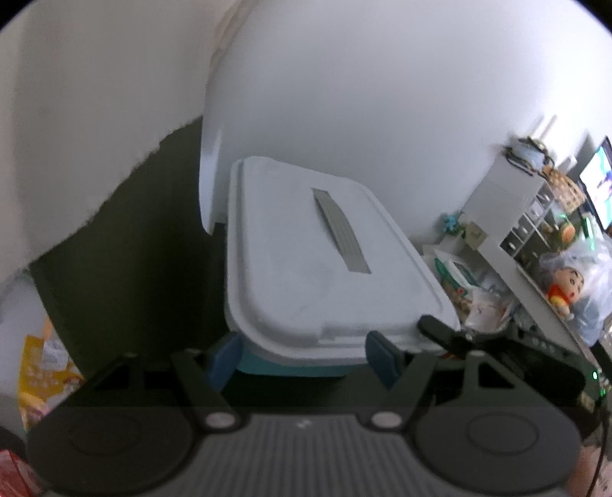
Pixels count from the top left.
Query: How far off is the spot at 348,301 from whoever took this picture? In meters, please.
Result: Close to 0.194 meters.
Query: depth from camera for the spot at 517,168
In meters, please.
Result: That's 0.454 meters.
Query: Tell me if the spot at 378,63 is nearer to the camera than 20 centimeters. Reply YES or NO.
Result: NO.
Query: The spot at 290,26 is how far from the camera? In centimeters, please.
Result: 34.3 centimeters or so.
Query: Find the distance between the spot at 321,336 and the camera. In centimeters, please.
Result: I'd say 17.2 centimeters.
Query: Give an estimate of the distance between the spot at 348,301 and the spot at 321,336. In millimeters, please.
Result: The distance is about 36 millimeters.
